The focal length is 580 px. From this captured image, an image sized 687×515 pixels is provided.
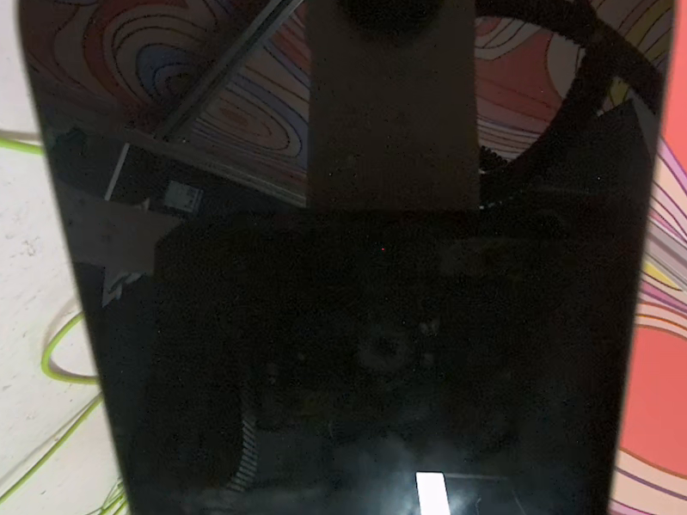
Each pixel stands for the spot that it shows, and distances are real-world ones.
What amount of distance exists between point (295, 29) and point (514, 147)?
29 millimetres

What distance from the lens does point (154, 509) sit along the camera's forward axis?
9.1 cm

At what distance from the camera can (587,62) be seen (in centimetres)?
6.4

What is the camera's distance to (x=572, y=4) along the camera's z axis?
0.06m

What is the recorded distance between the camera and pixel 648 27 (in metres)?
0.06

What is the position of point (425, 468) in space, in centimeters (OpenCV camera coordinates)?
(1.2, 2.8, 8.4)

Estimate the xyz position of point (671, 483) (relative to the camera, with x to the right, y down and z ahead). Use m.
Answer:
(0.376, 0.240, 0.660)

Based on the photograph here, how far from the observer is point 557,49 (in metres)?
0.06

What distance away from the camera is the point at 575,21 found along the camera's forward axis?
2.47 inches

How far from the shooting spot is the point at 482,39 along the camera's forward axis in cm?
6.4

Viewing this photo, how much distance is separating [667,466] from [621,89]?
0.73 meters

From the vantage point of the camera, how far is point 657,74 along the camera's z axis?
0.07 metres

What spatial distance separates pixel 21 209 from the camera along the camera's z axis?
0.598ft

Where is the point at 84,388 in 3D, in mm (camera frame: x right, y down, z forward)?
(-120, 56, 275)
